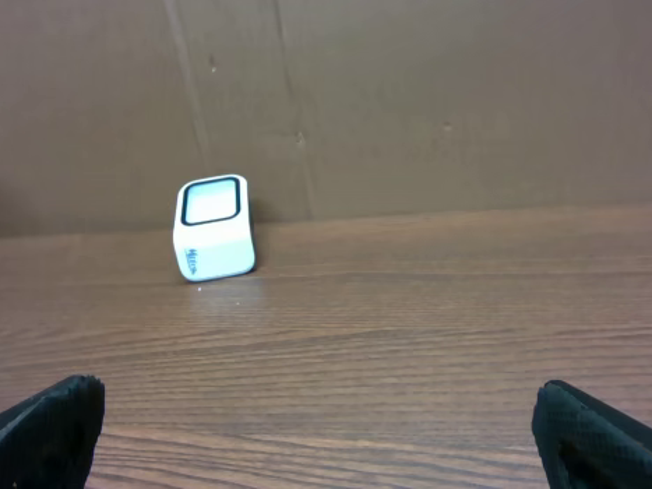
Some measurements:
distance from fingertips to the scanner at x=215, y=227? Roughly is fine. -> Around 17 in.
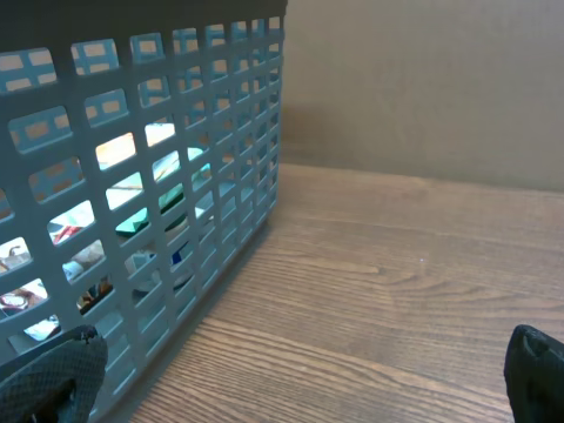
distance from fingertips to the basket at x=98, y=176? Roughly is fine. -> Around 6 in.
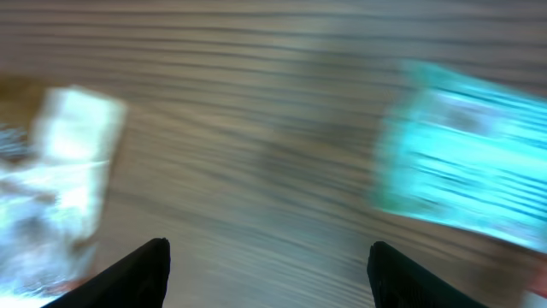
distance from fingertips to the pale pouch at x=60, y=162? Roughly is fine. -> Around 7 in.
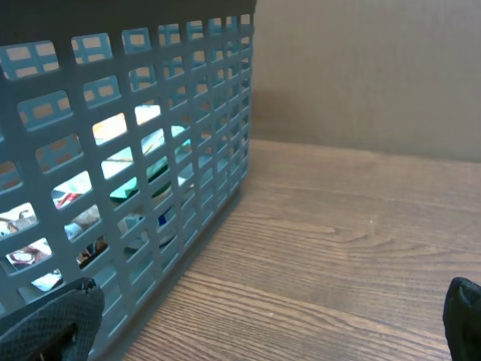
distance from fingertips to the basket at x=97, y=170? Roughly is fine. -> Around 6 in.
